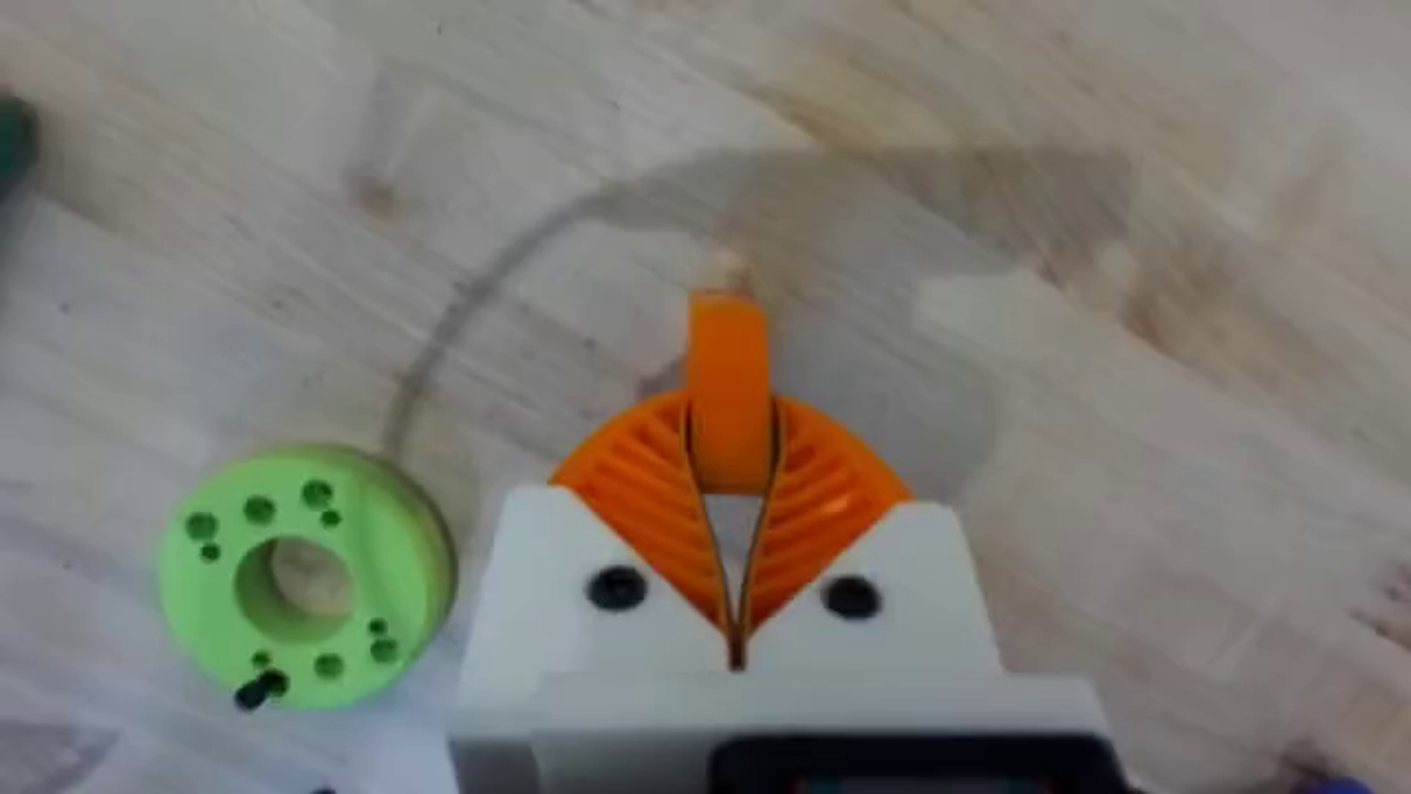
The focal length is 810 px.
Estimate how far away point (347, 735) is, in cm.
29.3
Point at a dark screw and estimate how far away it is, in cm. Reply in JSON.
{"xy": [614, 585], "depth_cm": 14.1}
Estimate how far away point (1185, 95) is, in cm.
26.1
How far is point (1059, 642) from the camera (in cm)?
29.6
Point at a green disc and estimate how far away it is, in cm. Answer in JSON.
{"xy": [305, 565], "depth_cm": 27.7}
